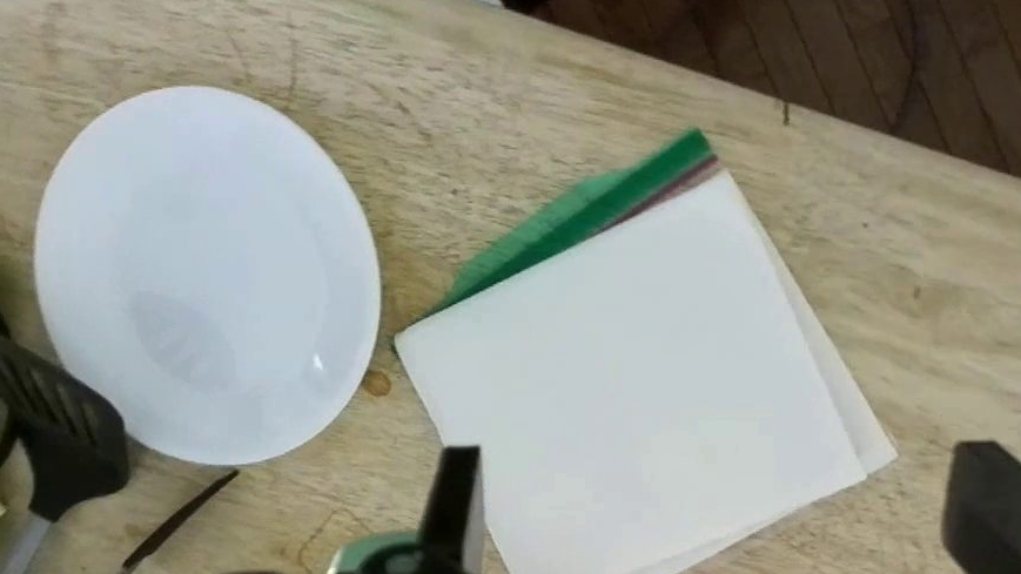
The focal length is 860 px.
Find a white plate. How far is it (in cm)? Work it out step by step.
Location: (208, 277)
Edges: (77, 135), (339, 411)
Apparent span = √((339 − 77)² + (411 − 135)²) = 381 px
Actual span ≈ 17.3 cm
Distance from the camera = focal length × actual span ÷ apparent span = 860 × 17.3 ÷ 381 = 39.0 cm
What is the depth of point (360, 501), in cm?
41.6
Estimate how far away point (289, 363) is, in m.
0.400
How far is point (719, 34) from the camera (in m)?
1.217
